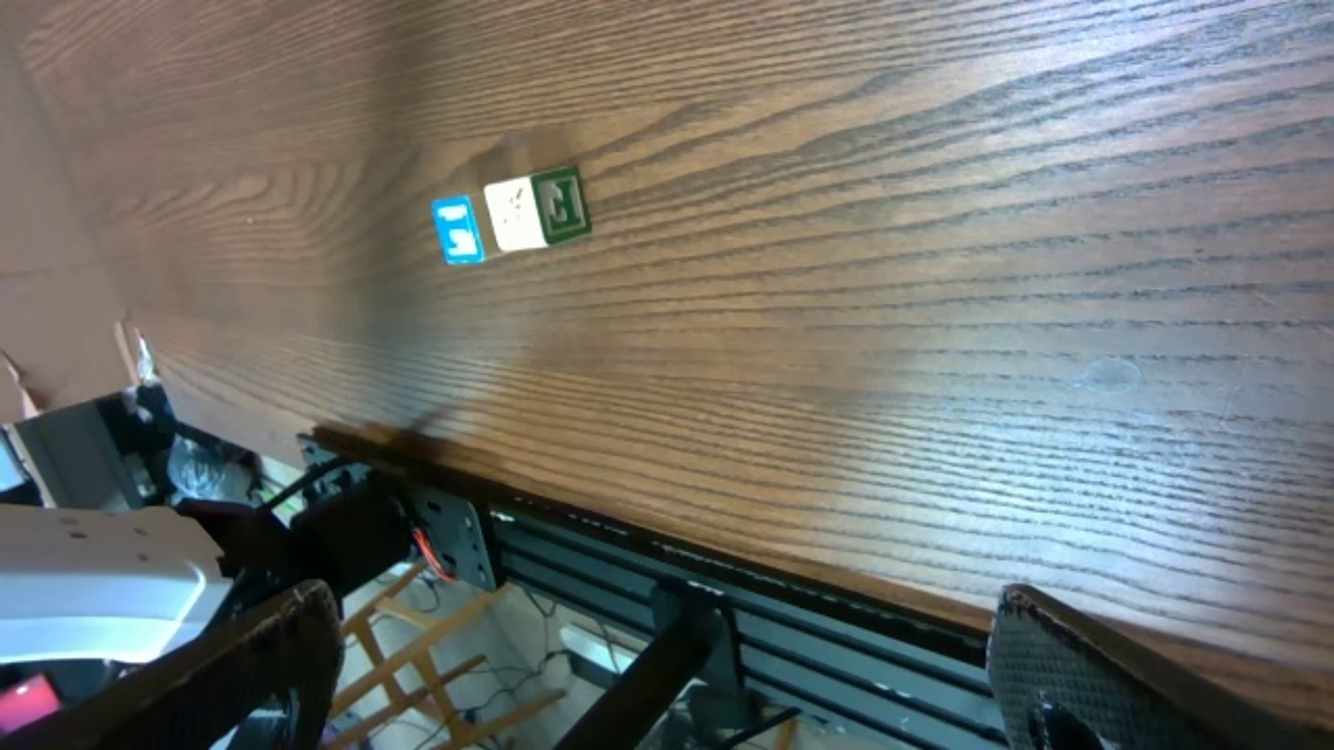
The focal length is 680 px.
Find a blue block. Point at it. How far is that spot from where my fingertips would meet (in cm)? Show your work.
Where the fingertips would meet: at (659, 620), depth ≈ 9.5 cm
Blue block: at (451, 209), depth ≈ 31.3 cm
Ahead = object depth - fingertip depth = 31.3 - 9.5 = 21.8 cm
Right of the fingertips ≈ -9.7 cm
Down from the fingertips ≈ -11.0 cm
Distance = √(ahead² + right² + down²) = √(21.8² + (-9.7)² + (-11.0)²) = 26.3 cm
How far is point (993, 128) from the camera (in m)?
0.20
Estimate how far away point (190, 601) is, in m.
0.33
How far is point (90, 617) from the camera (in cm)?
30.4
